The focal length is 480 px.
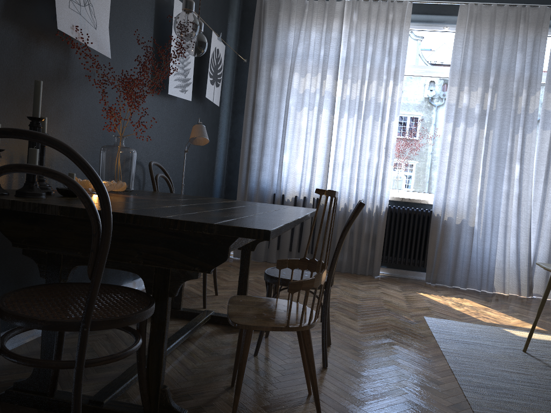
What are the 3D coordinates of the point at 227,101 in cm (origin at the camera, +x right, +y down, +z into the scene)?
(-51, -121, 512)

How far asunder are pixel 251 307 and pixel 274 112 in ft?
11.5

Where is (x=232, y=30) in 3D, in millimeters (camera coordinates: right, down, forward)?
(-453, -1917, 4988)

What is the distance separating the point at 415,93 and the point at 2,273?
14.4ft

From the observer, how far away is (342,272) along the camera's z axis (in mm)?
4931

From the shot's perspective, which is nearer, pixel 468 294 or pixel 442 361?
pixel 442 361

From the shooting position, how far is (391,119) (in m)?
4.78

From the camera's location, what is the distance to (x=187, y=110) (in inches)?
157

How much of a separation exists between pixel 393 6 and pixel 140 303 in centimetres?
432

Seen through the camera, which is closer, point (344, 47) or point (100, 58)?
point (100, 58)

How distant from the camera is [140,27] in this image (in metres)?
3.05

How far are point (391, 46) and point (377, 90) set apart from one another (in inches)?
17.3

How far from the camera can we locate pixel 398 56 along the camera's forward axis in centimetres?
474

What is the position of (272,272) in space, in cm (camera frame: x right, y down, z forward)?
(-2, 30, 244)

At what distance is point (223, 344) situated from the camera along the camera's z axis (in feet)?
8.08

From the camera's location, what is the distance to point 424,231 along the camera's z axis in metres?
4.84

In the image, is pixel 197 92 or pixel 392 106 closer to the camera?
pixel 197 92

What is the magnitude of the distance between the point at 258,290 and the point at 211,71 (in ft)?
6.34

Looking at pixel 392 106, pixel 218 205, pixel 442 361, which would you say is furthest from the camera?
pixel 392 106

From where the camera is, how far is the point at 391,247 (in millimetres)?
5051

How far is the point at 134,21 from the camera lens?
296 cm

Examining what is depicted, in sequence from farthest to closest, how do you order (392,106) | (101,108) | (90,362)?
(392,106) > (101,108) > (90,362)

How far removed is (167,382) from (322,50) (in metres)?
3.95
